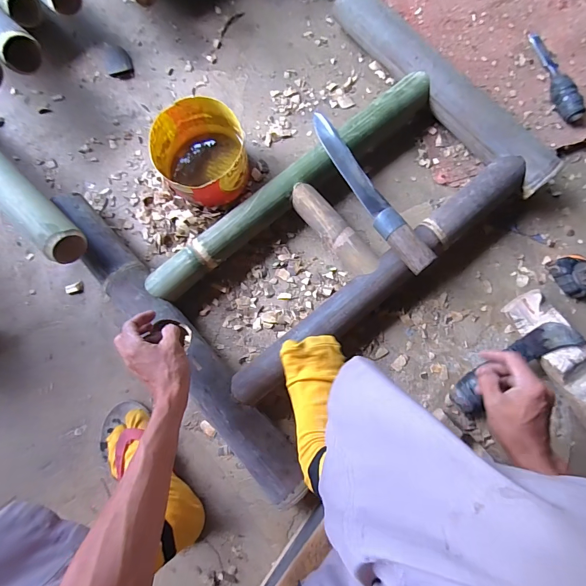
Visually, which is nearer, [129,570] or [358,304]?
[129,570]

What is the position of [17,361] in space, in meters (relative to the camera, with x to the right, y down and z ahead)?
(-0.464, 0.115, 0.594)

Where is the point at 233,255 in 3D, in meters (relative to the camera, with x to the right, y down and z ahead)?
(-0.104, -0.066, 0.611)

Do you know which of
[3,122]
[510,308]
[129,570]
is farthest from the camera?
[3,122]

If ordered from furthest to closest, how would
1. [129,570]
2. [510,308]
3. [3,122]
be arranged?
[3,122], [510,308], [129,570]

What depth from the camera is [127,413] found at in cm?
56.2

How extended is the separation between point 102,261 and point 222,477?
0.394 metres

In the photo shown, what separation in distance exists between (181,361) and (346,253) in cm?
29.7

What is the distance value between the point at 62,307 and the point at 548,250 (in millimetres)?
831

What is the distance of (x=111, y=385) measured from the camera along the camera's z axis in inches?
23.02

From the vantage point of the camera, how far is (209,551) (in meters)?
0.550

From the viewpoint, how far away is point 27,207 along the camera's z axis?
0.491 metres

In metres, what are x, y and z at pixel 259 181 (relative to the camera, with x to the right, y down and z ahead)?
(-0.061, -0.202, 0.637)

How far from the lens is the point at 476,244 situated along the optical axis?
60.8 cm

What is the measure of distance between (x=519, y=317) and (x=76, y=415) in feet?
2.399

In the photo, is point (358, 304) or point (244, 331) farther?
point (244, 331)

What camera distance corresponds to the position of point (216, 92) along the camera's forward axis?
65.7 centimetres

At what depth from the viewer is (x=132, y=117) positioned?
652 mm

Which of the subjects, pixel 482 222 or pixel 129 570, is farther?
pixel 482 222

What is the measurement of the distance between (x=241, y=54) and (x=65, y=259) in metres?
0.494

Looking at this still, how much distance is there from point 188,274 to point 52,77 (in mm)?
473

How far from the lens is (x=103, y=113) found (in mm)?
646

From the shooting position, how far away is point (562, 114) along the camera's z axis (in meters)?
0.615
